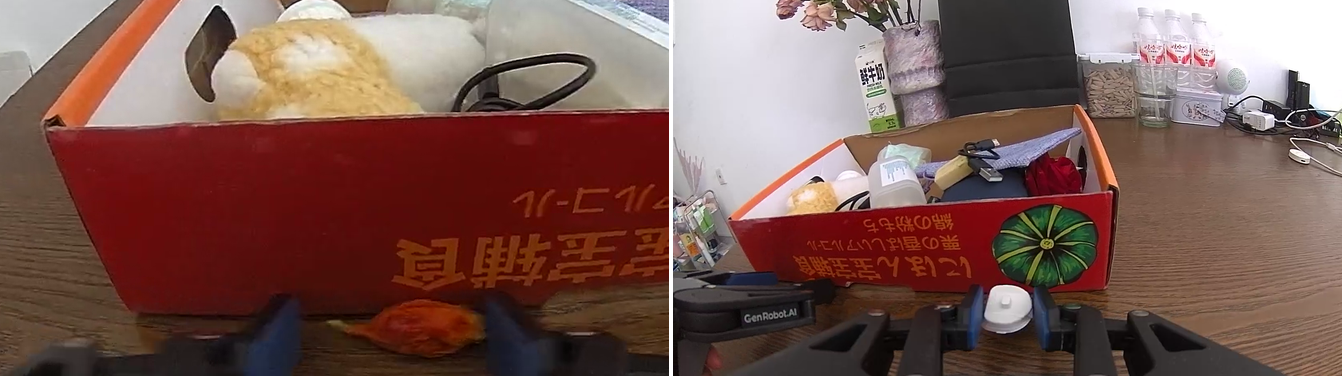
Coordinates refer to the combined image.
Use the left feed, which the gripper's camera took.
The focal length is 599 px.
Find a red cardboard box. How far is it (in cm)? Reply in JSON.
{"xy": [478, 217], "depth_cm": 15.0}
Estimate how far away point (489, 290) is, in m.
0.169
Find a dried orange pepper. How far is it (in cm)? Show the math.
Position in the image: (415, 327)
Opposite edges: (402, 355), (411, 300)
Size in the image = sqrt((411 - 402)**2 + (355 - 300)**2) = 56 px
Actual size ~ 1.6 cm
Depth = focal length * actual size / size in the image = 599 * 1.6 / 56 = 17.1 cm
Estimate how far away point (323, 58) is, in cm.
19.7
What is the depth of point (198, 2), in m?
0.245
